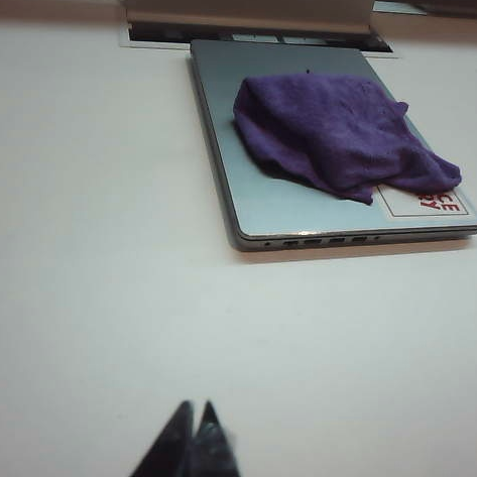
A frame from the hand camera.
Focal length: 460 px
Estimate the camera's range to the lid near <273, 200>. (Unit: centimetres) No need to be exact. about 40 centimetres
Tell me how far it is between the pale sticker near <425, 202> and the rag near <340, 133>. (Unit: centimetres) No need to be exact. about 10 centimetres
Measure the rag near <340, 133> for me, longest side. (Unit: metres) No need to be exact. about 0.22 metres
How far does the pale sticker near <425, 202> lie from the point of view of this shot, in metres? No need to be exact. about 0.42 metres
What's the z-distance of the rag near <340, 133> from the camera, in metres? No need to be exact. about 0.41 metres
